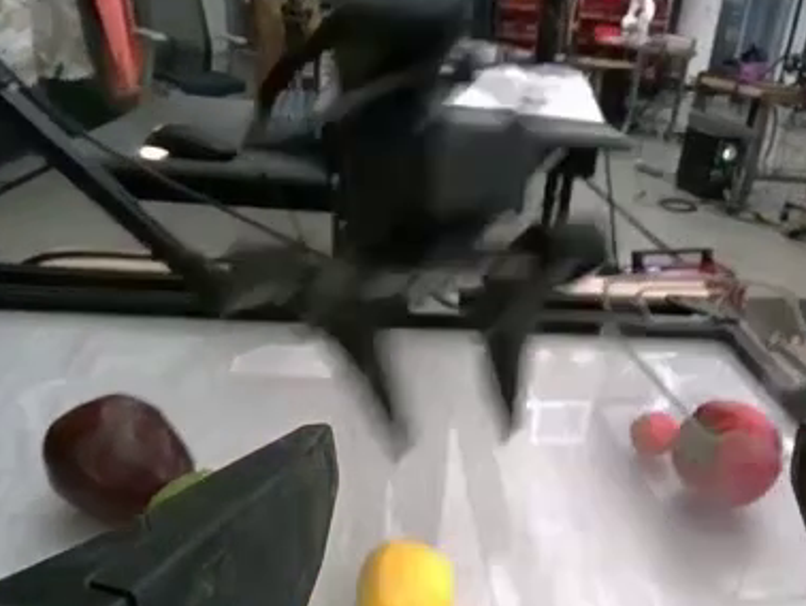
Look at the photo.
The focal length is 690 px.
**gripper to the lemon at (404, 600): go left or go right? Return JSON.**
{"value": "left"}

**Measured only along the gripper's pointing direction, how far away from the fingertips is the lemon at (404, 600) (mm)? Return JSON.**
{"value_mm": 166}

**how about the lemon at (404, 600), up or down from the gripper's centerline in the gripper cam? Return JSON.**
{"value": "down"}

